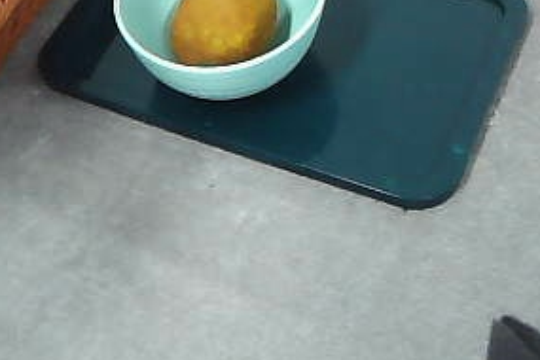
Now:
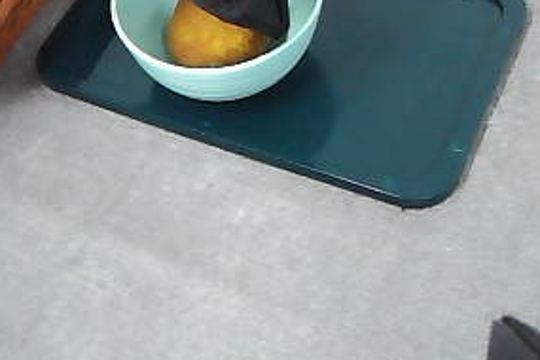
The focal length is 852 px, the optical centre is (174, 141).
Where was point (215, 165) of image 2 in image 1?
[216, 166]
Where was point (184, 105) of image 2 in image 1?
[186, 104]
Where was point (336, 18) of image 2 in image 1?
[337, 18]
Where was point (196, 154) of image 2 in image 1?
[197, 154]
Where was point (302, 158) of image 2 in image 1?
[303, 158]
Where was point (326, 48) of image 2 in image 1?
[328, 48]
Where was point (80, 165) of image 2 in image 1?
[81, 165]
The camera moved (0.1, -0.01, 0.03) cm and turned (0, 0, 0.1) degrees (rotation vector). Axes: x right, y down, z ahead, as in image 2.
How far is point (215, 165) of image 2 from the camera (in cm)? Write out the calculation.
In image 1: (216, 166)
Lens distortion: small
With the camera's turn undone = (216, 166) rotated by (0, 0, -0.1) degrees = (216, 166)
Parallax in x = 216 − 215 = 1 px, too small to triangulate
Depth by eye ≈ 47.4 cm
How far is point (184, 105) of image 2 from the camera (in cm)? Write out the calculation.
In image 1: (186, 104)
Lens distortion: small
With the camera's turn undone = (186, 104) rotated by (0, 0, -0.1) degrees = (186, 104)
Parallax in x = 186 − 184 = 2 px, too small to triangulate
Depth by eye ≈ 49.7 cm
